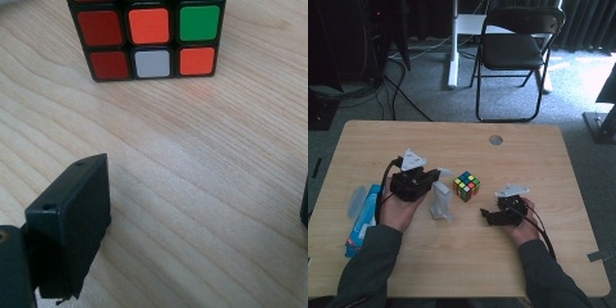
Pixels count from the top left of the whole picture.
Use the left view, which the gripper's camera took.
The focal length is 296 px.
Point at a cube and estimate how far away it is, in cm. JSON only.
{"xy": [148, 37], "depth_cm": 11.5}
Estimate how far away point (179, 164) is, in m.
0.114
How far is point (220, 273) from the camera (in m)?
0.094
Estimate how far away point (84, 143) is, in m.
0.118
